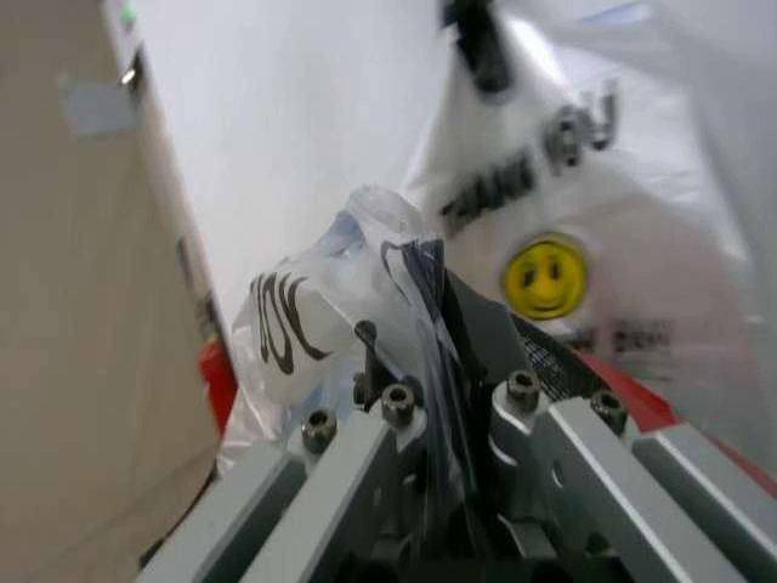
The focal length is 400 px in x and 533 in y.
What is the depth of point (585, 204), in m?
0.33
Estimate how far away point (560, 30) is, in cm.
34.4
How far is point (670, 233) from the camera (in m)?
0.28
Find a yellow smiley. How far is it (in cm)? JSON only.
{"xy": [546, 278], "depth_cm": 39.9}
